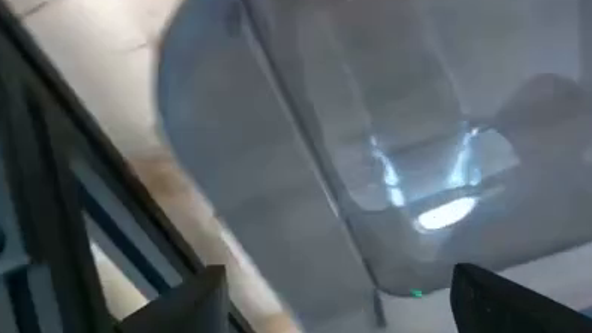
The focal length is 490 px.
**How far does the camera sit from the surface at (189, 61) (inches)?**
6

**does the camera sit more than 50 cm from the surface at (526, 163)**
nope

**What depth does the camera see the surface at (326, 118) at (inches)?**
7

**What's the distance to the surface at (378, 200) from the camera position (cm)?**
20

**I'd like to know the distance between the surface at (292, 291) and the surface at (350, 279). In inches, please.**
1

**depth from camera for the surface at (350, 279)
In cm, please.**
23

